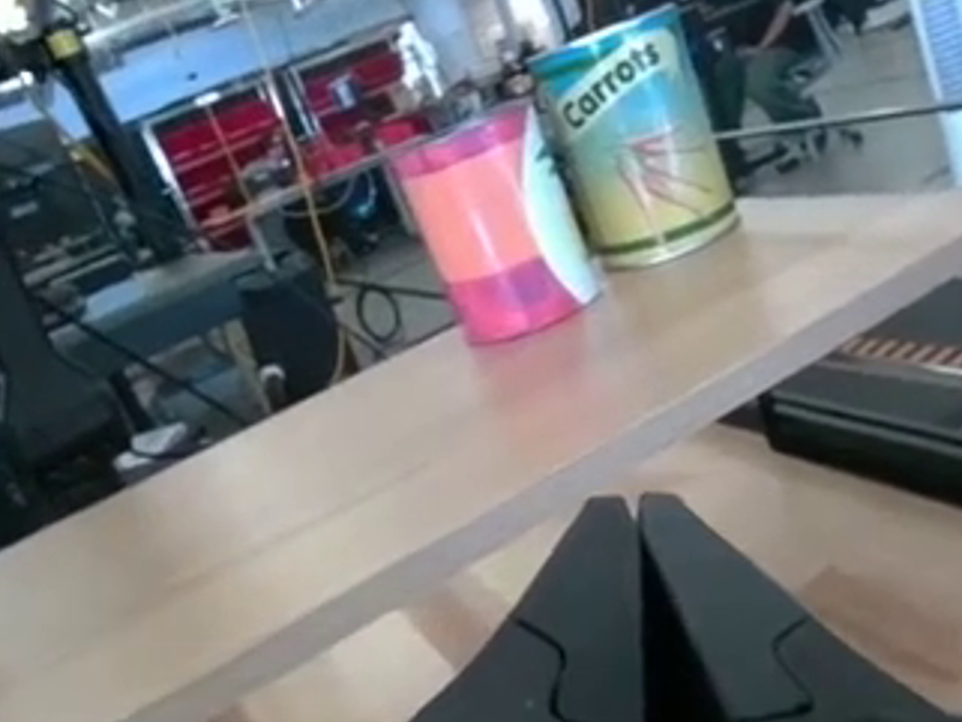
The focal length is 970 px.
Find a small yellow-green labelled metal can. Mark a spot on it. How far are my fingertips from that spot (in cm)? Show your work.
Where the fingertips would meet: pixel (611, 542), depth ≈ 10.9 cm
Small yellow-green labelled metal can: pixel (621, 91), depth ≈ 41.6 cm
Ahead = object depth - fingertip depth = 41.6 - 10.9 = 30.7 cm
Right of the fingertips ≈ 3.5 cm
Down from the fingertips ≈ -14.1 cm
Straight-line distance = √(ahead² + right² + down²) = √(30.7² + 3.5² + (-14.1)²) = 34.0 cm
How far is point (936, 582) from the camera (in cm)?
39.9
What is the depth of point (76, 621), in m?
0.299
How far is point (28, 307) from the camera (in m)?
0.664
